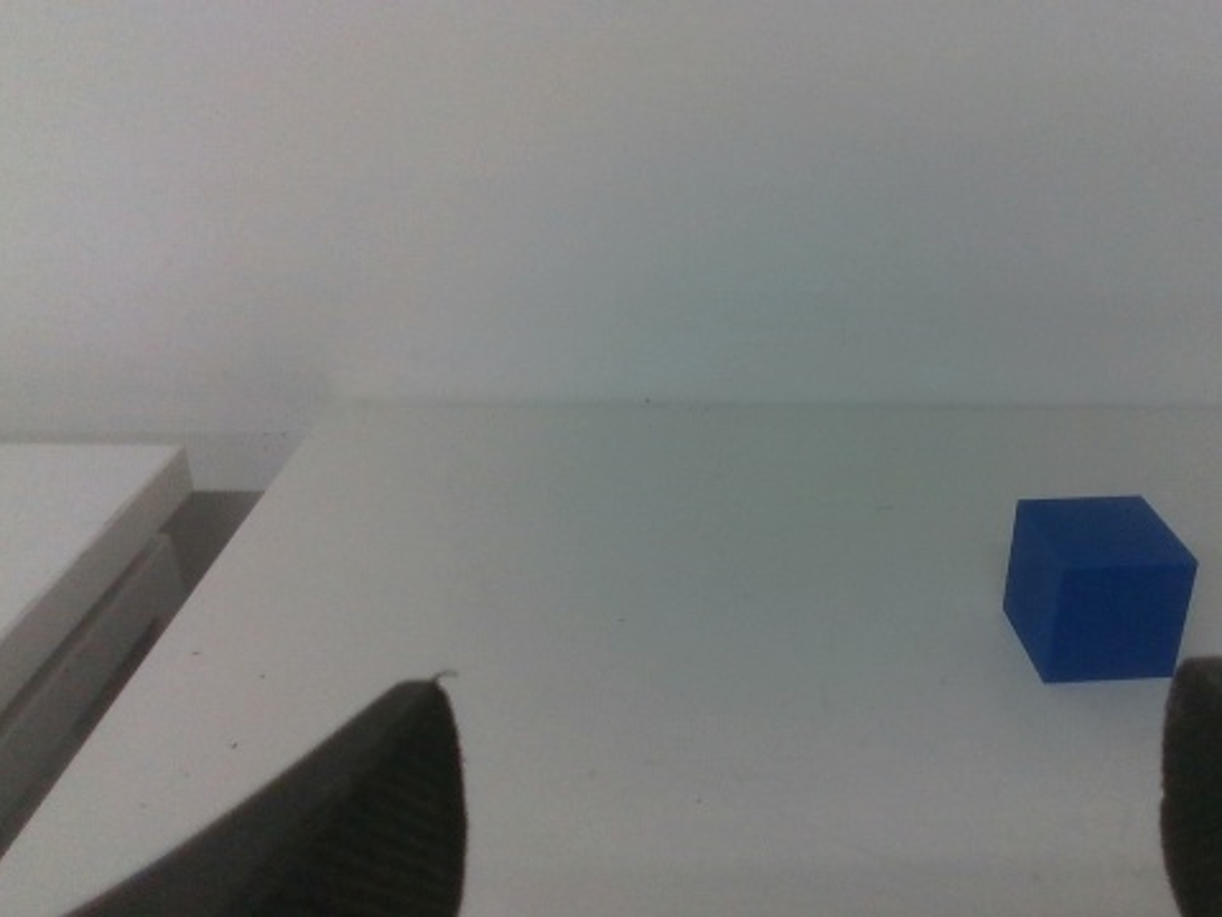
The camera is 269 mm above the tabletop.
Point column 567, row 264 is 80 mm above the tabletop.
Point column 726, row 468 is 0 mm above the tabletop.
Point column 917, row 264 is 83 mm above the tabletop.
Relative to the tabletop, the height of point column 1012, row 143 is 147 mm.
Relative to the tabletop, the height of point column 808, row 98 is 167 mm.
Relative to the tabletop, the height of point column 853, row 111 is 161 mm.
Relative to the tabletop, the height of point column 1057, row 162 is 138 mm.
